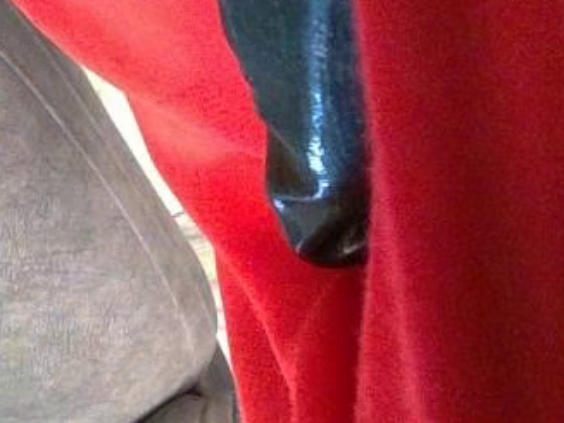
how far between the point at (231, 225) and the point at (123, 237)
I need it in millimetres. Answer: 387 mm
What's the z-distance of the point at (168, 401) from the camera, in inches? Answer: The point at (168, 401) sits about 22.9 in away.
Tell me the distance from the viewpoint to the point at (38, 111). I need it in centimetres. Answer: Approximately 39.8 cm.
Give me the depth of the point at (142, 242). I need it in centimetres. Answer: Somewhere near 50.7 cm.
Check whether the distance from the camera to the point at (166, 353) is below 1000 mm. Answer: yes
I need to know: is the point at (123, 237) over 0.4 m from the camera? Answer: yes
